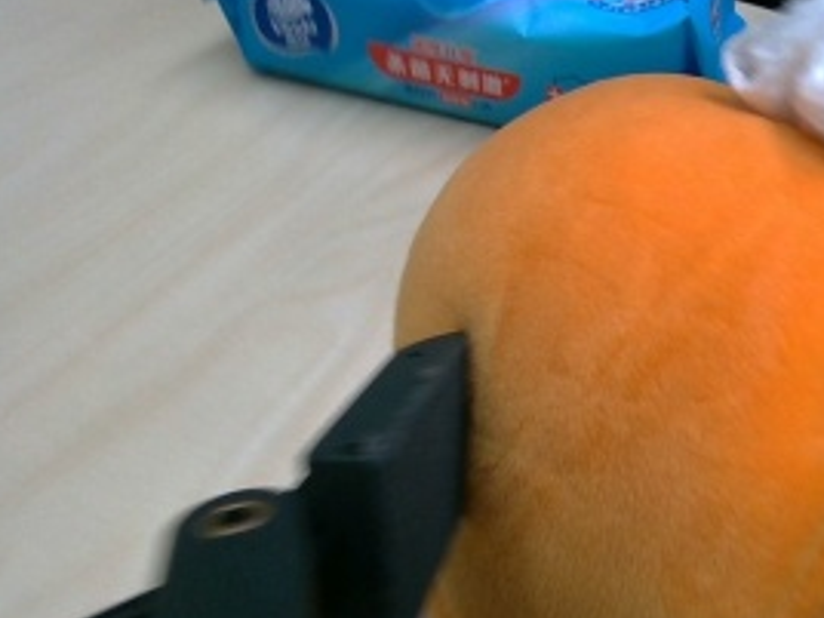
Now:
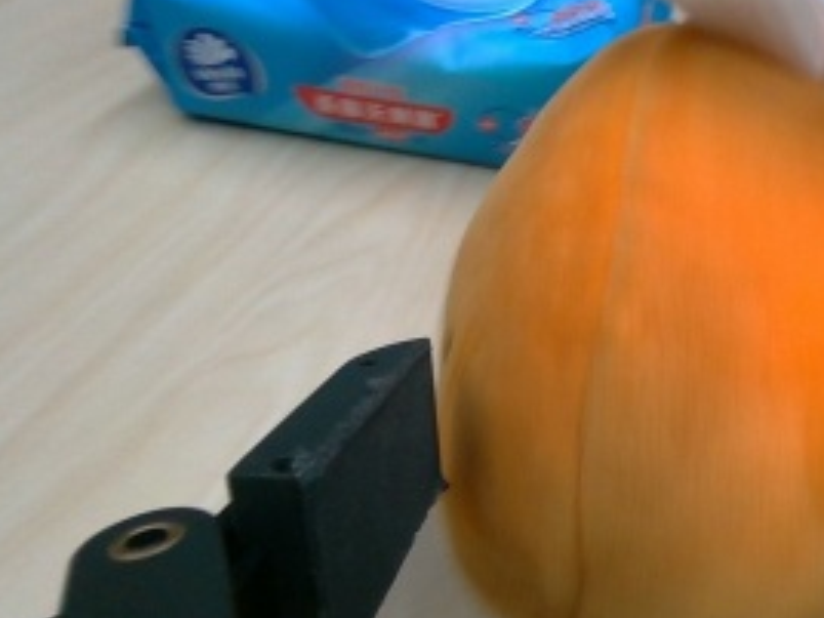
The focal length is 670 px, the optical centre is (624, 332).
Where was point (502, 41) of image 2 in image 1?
[576, 12]
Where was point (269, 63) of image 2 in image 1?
[343, 18]
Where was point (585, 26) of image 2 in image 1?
[659, 2]
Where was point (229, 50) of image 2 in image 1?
[305, 4]
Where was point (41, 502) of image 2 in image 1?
[102, 416]
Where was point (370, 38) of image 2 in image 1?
out of view
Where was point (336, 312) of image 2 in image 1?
[397, 261]
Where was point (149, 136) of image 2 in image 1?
[218, 88]
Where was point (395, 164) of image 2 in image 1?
[457, 130]
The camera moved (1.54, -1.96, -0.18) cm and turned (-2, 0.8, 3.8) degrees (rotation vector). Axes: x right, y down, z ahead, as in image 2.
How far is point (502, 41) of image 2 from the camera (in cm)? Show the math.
Match in image 1: (576, 12)
Lens distortion: small
With the camera's turn undone = (576, 12) rotated by (2, -0.8, -3.8) degrees = (543, -13)
Shift in y = -13 - 41 = -54 px
Pixels from centre = -13 - 332 = -345 px
Depth = (focal length * move down - pixels from centre * move ahead) / shift = (670 * (-1.96) - (-345) * (-0.18)) / (-54) = (-1313.2 - 62.1) / (-54) = -1375.3 / (-54) = 25.5 cm
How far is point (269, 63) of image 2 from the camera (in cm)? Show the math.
Match in image 1: (343, 18)
Lens distortion: small
With the camera's turn undone = (343, 18) rotated by (2, -0.8, -3.8) degrees = (306, 7)
Shift in y = 7 - 63 = -56 px
Pixels from centre = 7 - 332 = -325 px
Depth = (focal length * move down - pixels from centre * move ahead) / shift = (670 * (-1.96) - (-325) * (-0.18)) / (-56) = (-1313.2 - 58.5) / (-56) = -1371.7 / (-56) = 24.5 cm
